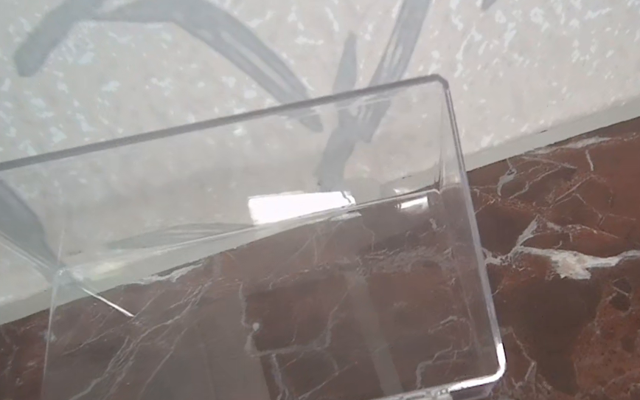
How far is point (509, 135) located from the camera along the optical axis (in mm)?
397

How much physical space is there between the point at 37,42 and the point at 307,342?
211mm

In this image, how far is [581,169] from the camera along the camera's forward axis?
0.331 m

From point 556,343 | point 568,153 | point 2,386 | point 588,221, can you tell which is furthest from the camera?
point 568,153

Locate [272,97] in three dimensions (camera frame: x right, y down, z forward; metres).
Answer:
(-0.028, -0.061, 0.347)

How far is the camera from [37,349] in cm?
33.2

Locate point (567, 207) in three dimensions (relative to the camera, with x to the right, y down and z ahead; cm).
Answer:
(16.5, 0.4, 31.0)

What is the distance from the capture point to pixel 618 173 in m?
0.320

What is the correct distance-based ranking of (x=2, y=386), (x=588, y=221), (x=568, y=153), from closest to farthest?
(x=588, y=221)
(x=2, y=386)
(x=568, y=153)

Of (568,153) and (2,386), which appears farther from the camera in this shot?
(568,153)

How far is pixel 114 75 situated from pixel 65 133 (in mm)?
48

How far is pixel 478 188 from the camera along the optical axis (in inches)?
13.45

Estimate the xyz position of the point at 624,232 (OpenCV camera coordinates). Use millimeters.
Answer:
(192, 19, 285)

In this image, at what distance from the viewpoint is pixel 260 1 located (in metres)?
0.312

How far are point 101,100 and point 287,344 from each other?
0.576 feet

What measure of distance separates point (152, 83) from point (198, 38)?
0.039 metres

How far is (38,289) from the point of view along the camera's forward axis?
14.61 inches

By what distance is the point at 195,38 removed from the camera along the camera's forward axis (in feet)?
1.043

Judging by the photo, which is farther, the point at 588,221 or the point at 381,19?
the point at 381,19

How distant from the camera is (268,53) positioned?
33.0 centimetres

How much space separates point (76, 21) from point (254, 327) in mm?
183

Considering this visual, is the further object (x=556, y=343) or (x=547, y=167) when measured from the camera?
(x=547, y=167)

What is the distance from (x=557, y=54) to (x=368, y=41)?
150 mm
